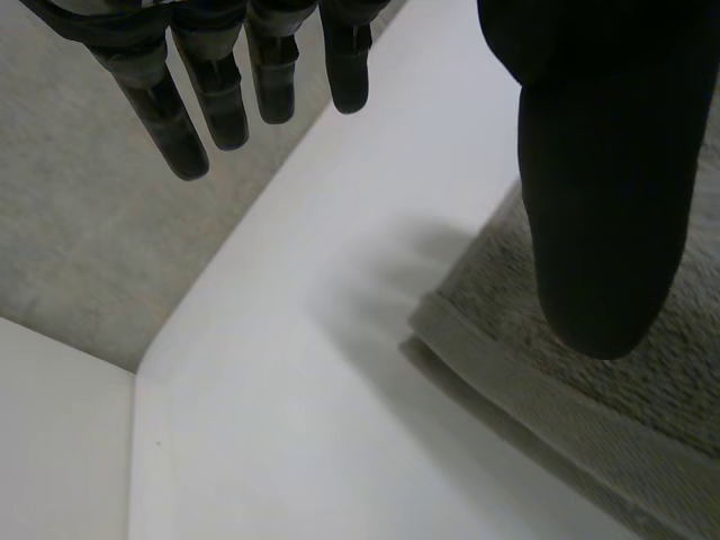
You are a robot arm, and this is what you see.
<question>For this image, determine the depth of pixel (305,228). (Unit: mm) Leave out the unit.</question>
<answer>403</answer>
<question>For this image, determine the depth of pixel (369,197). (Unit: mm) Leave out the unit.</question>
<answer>347</answer>
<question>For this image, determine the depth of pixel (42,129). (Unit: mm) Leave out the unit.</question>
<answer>467</answer>
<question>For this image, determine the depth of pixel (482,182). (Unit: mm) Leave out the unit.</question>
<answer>256</answer>
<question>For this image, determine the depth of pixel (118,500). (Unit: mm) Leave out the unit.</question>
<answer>360</answer>
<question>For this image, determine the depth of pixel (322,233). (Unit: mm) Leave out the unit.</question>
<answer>371</answer>
